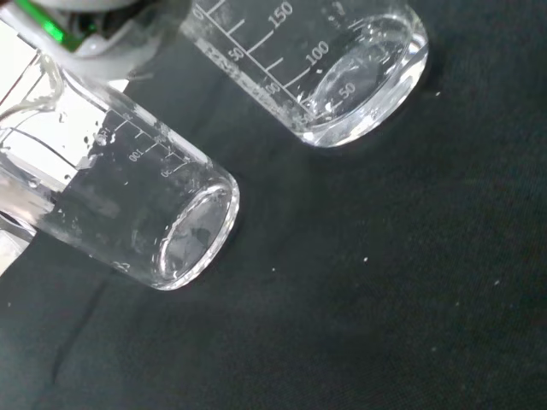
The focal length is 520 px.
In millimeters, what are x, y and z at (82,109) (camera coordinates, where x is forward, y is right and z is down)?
(188, -69, -34)

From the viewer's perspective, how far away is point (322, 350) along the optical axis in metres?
0.150

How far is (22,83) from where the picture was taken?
0.177m

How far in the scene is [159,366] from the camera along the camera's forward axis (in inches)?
8.13

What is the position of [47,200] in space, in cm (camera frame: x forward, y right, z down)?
(19.5, -8.4, -0.2)

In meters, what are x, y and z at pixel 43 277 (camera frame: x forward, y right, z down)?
(0.387, -0.171, 0.053)

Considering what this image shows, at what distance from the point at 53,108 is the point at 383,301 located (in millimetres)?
128

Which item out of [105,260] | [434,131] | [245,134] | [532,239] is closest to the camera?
[532,239]

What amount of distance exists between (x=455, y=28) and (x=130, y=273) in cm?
16.1

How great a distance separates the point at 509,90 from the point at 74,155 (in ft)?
0.484

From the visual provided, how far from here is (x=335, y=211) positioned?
0.182m

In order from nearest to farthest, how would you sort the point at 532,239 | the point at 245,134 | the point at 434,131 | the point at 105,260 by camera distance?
1. the point at 532,239
2. the point at 434,131
3. the point at 105,260
4. the point at 245,134

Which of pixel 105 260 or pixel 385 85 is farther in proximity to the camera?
pixel 105 260

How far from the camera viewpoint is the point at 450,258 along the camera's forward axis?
0.446ft

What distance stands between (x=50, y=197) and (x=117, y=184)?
24 millimetres

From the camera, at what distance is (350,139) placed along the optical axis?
0.651ft

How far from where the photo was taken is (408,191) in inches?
6.34

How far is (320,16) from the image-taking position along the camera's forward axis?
0.173m

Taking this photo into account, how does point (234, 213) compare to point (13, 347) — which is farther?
point (13, 347)

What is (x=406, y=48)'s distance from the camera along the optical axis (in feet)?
0.603

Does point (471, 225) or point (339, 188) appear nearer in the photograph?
point (471, 225)

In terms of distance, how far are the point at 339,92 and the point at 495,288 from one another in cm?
9.3

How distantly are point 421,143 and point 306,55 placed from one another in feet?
0.161
